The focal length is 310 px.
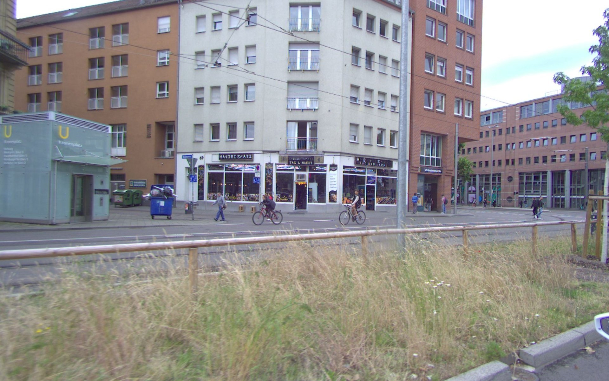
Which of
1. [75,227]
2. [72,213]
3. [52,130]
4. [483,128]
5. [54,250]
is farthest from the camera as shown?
[483,128]

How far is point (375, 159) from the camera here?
26132mm

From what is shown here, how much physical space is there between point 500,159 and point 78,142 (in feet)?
239

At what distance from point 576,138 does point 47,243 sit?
72059 mm

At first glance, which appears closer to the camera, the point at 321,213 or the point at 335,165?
the point at 321,213

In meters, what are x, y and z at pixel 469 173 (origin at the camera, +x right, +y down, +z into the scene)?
(37.61, -4.23, 72.00)

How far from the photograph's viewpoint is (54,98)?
32.8m

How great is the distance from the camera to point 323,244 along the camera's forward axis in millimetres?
5643

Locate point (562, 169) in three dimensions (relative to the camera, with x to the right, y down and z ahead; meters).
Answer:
(46.02, -4.03, 56.11)

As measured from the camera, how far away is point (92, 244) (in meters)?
8.02

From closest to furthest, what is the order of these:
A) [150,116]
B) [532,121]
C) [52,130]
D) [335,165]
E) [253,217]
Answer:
[52,130], [253,217], [335,165], [150,116], [532,121]

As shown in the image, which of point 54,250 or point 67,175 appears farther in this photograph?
point 67,175

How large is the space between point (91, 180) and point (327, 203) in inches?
595

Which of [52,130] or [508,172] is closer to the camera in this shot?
[52,130]

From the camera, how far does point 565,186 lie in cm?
5601

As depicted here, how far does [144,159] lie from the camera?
2790 cm

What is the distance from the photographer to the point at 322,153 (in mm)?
24127

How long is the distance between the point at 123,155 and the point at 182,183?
273 inches

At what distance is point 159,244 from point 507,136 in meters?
73.8

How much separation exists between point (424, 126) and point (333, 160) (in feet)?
35.2

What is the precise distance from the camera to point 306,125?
2449cm

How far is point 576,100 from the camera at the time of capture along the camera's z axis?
6854mm

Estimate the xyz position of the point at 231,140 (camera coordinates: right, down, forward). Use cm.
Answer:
(-612, -406, 2533)
